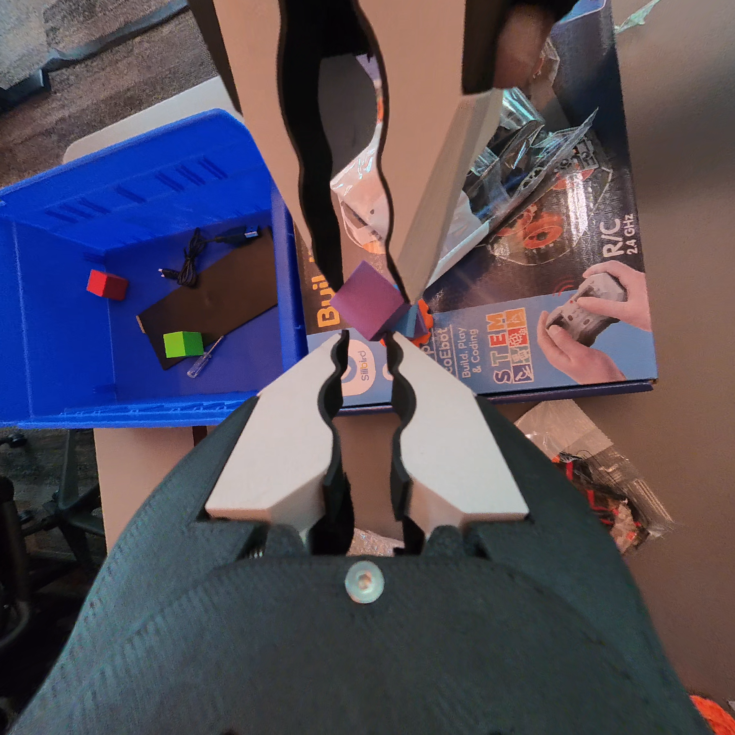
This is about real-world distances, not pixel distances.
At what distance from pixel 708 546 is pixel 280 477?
1.054ft

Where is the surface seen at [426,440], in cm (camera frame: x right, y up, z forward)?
(1.5, -1.9, 7.9)

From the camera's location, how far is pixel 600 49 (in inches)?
7.11

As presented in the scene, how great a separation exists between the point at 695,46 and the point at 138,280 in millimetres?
532

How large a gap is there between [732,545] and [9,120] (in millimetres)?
2704

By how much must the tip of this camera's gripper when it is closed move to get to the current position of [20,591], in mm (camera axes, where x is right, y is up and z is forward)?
(-1022, -673, 755)

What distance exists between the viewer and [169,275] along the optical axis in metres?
0.34

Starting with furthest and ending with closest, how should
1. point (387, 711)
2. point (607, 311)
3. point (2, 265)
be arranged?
1. point (2, 265)
2. point (607, 311)
3. point (387, 711)

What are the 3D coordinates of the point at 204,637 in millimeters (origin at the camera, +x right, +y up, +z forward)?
(-23, -38, 43)

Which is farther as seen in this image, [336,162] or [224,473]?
[336,162]

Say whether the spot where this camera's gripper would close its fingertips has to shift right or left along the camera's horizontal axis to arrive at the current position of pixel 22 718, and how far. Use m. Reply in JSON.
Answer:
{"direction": "left", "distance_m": 0.045}

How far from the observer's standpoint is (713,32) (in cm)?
21.1

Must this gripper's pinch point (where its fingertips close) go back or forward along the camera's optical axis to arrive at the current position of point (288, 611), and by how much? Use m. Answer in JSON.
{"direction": "back", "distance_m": 0.106}

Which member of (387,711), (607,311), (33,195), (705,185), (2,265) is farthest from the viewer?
(2,265)

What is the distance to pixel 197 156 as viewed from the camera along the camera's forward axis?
24.1cm

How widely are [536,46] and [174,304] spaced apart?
1.225 ft

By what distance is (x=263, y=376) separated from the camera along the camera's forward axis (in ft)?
1.04

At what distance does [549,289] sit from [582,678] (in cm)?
19.7

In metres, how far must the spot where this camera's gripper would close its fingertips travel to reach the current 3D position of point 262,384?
0.20

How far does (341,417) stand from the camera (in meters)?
0.30

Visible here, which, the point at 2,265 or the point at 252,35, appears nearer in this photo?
the point at 252,35

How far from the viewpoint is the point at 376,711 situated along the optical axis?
0.123 ft

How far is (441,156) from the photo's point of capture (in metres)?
0.08

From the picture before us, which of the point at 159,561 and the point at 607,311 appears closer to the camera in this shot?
the point at 159,561

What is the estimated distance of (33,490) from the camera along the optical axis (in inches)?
61.14

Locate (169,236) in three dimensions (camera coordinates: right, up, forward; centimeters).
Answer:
(-22.3, 14.8, 34.6)

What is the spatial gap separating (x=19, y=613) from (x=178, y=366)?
119.3 cm
